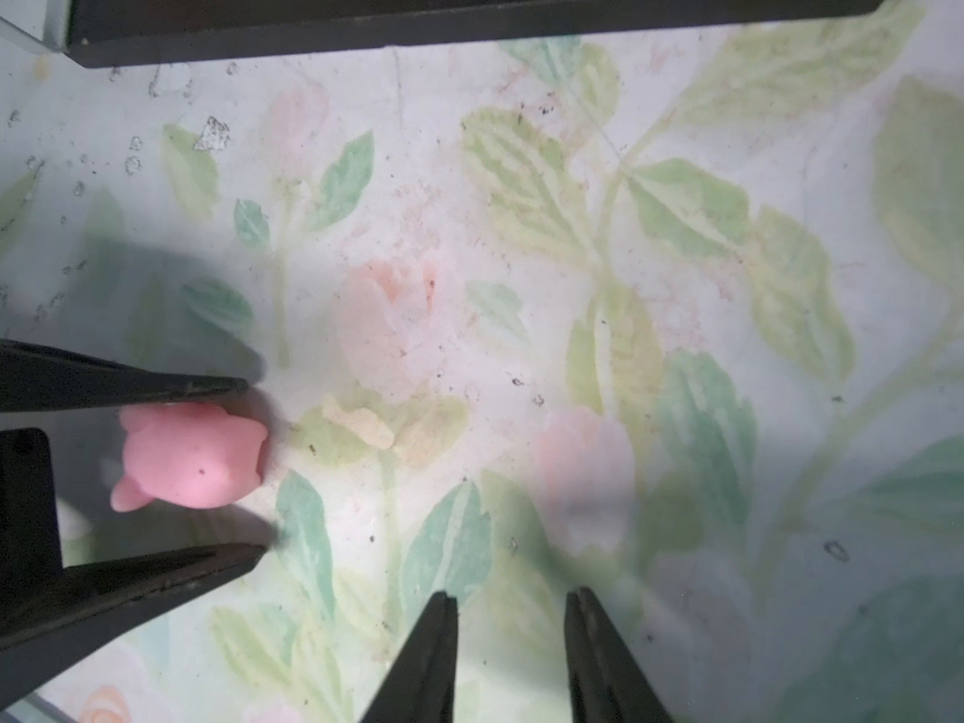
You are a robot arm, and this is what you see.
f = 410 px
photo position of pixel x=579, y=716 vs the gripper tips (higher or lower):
lower
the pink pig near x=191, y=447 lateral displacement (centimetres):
left: 9.8
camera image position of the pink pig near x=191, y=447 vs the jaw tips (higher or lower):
higher
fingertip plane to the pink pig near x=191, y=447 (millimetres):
42
